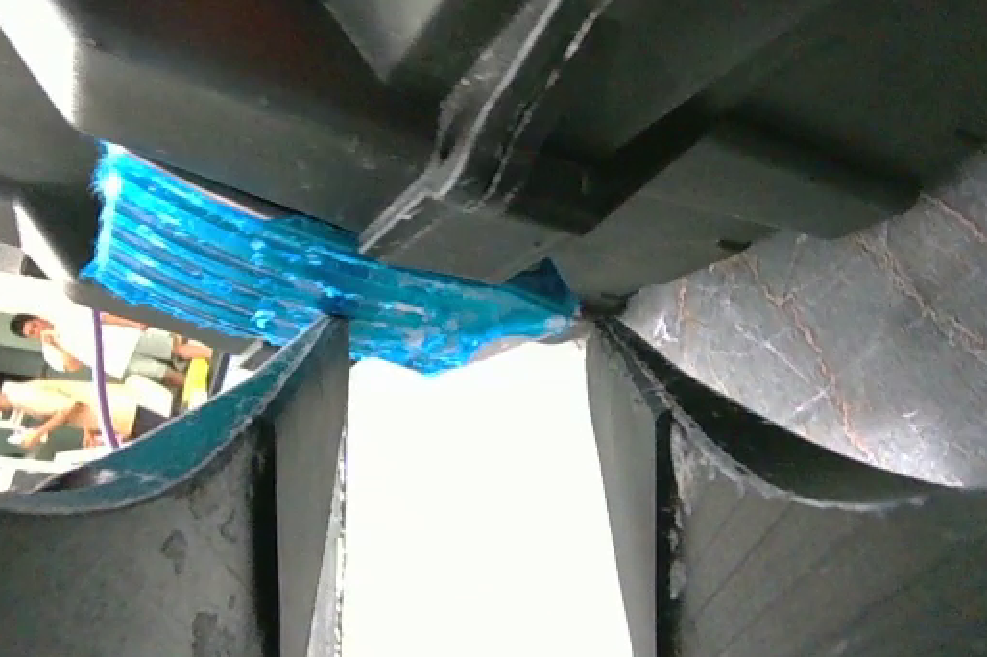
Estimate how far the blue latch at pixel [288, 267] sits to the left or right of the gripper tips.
3 centimetres to the left
